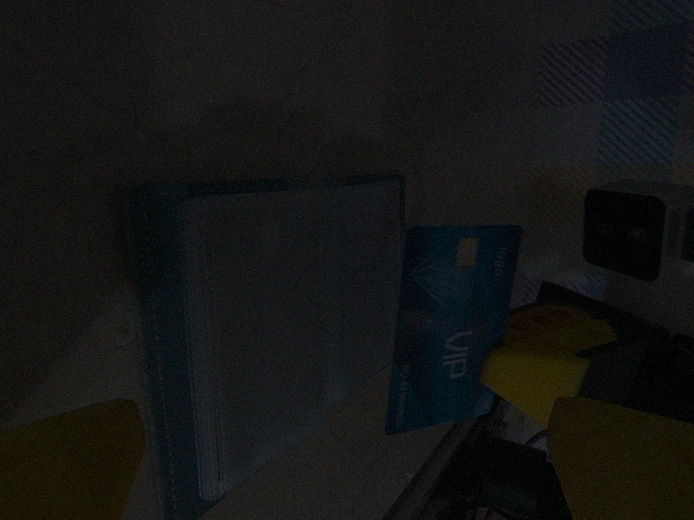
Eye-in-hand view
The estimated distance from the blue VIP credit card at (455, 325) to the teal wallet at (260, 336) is 2.9 inches.
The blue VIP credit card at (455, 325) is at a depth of 6.4 inches.
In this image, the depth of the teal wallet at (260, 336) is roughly 5.5 inches.
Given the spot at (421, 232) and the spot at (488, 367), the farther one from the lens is the spot at (488, 367).
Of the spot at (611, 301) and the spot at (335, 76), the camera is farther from the spot at (611, 301).
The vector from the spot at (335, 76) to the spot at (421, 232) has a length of 3.2 inches.
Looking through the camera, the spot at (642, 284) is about 8.3 inches away.
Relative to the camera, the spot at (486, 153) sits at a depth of 15.1 inches.
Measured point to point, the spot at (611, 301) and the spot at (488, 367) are 4.0 inches apart.
